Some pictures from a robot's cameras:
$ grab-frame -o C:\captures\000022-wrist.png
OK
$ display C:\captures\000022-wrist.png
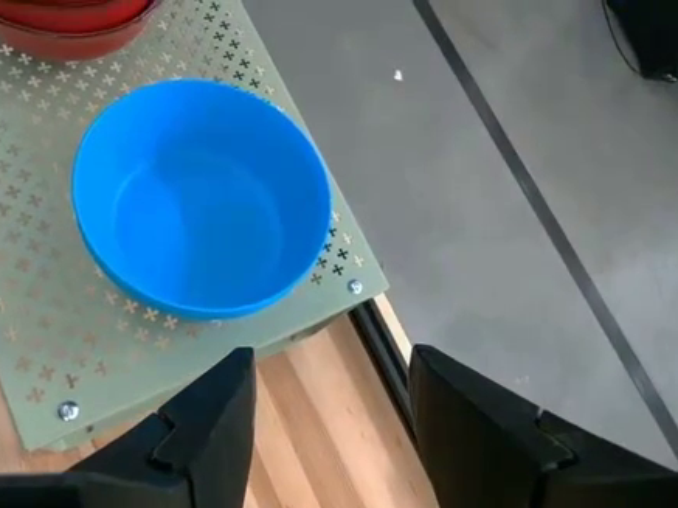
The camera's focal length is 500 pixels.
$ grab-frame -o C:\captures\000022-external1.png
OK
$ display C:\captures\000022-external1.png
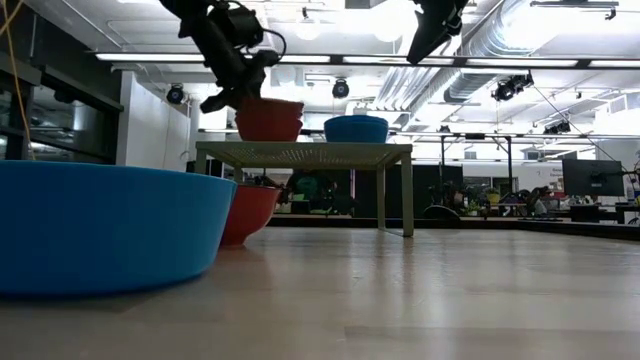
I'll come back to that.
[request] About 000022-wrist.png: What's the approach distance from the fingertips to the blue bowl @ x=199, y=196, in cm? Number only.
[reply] 17.6
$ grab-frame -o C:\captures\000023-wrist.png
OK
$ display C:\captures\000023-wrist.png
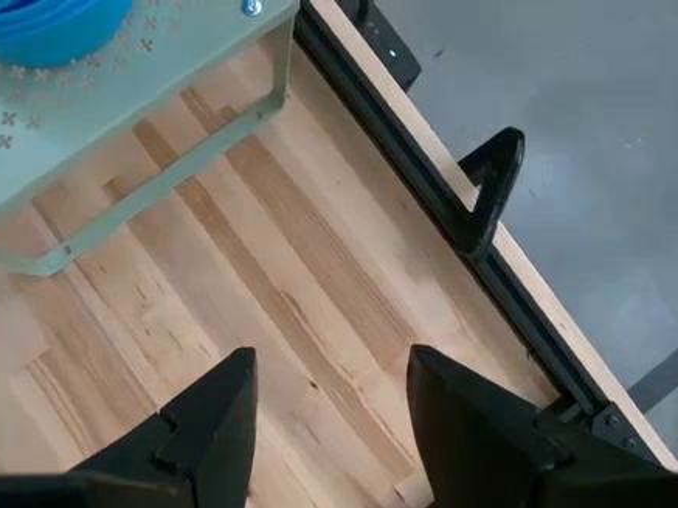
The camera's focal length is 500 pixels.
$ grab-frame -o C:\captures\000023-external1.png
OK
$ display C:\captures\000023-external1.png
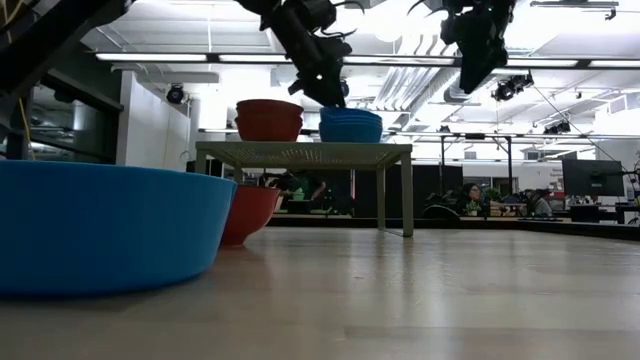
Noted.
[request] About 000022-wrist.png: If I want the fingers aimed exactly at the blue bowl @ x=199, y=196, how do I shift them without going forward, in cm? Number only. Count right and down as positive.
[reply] [-5.9, -0.2]
